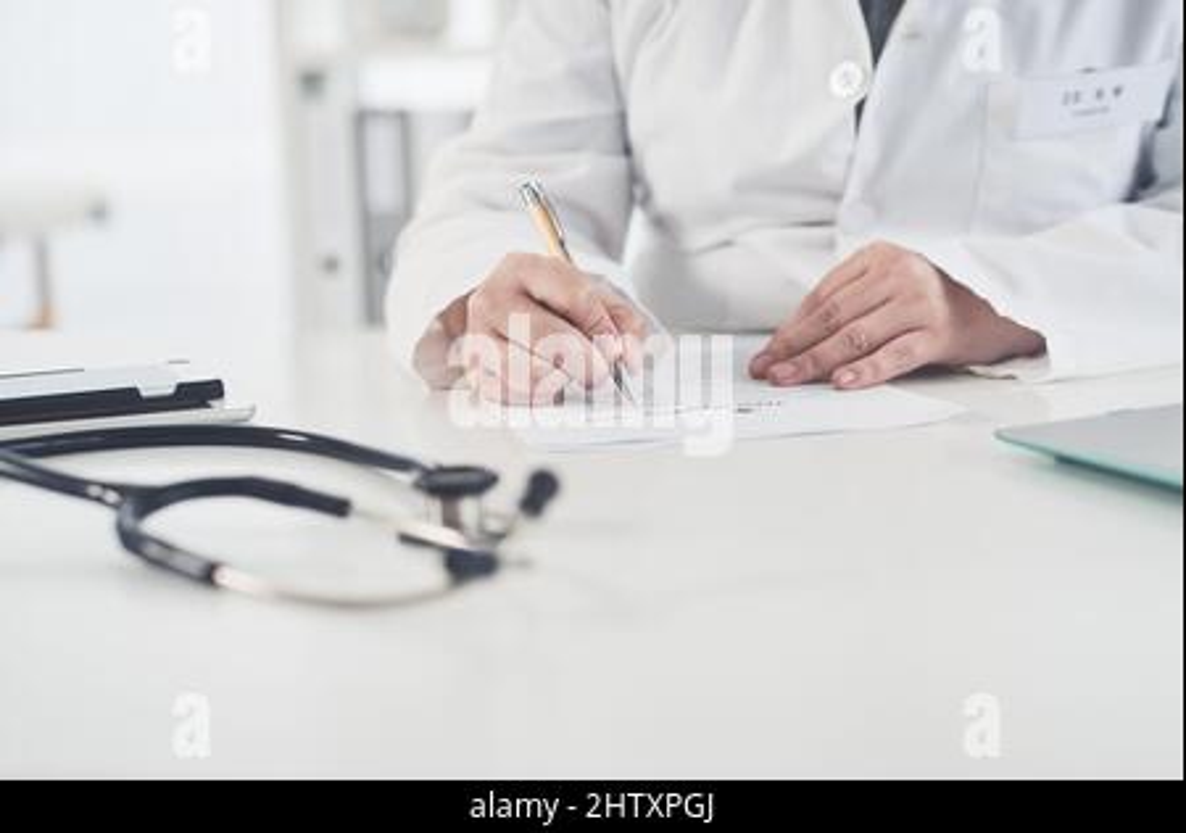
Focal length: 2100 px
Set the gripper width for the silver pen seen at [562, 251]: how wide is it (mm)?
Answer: 10 millimeters
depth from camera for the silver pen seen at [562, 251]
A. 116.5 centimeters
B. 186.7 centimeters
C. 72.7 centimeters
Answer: A.
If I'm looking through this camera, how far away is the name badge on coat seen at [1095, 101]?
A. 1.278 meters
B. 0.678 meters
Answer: A.
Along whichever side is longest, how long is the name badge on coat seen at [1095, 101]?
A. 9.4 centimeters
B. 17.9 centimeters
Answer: A.
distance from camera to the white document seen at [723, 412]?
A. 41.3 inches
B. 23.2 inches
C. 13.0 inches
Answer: A.
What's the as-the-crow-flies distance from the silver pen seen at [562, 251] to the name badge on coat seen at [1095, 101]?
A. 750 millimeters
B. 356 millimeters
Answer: B.
